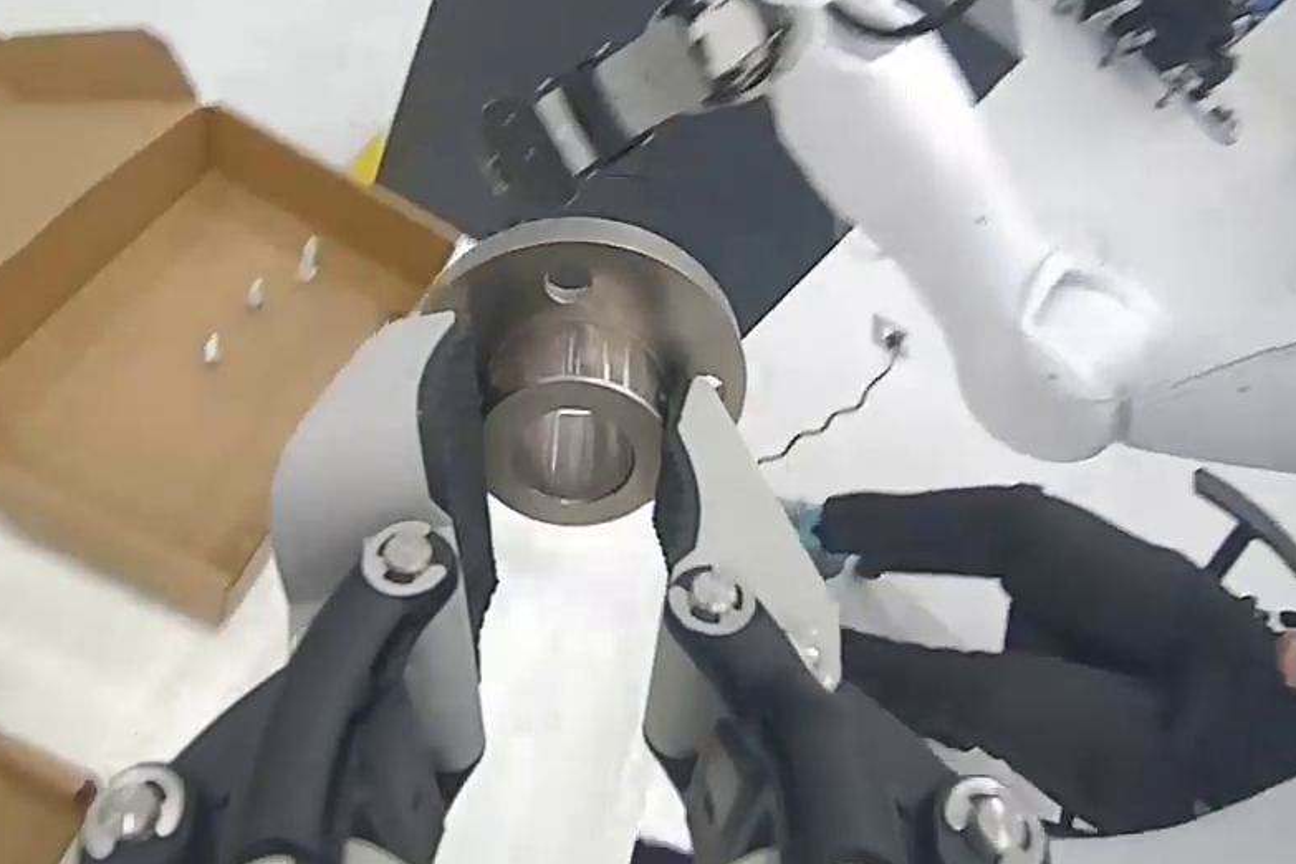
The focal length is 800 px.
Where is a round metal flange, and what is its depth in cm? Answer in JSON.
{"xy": [591, 320], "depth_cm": 13.5}
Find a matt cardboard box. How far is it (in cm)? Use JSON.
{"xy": [10, 247], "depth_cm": 46.5}
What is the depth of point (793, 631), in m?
0.089
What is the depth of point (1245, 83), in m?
5.070
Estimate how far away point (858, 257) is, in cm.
239.1
